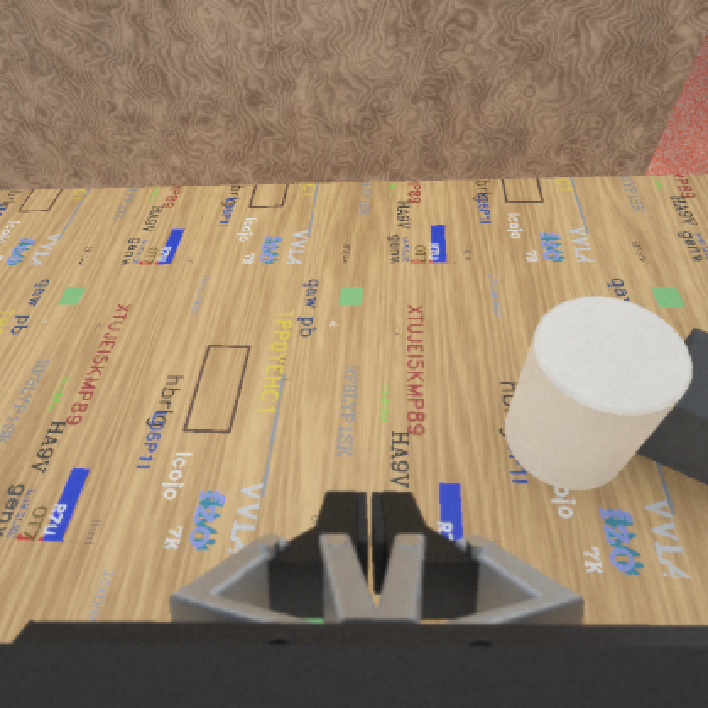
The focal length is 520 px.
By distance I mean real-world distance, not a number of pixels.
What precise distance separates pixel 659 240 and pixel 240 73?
519 mm

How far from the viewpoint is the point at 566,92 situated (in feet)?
2.016

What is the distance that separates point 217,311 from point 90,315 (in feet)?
0.259

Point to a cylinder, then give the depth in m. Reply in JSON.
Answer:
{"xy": [593, 391], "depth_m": 0.179}

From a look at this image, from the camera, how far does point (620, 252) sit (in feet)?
1.022

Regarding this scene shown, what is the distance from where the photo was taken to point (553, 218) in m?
0.333

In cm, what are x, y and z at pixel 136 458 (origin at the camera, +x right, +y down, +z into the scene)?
(-10.7, 5.1, 25.1)

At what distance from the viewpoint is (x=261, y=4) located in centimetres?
55.8

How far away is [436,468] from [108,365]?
0.187 meters

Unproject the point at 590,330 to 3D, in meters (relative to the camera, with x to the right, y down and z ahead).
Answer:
(0.088, -0.009, 0.194)

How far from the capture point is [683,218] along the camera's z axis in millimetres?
325

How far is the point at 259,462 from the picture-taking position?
246 mm

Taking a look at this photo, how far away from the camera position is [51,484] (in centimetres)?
24.6

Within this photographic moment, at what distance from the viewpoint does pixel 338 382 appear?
0.270m
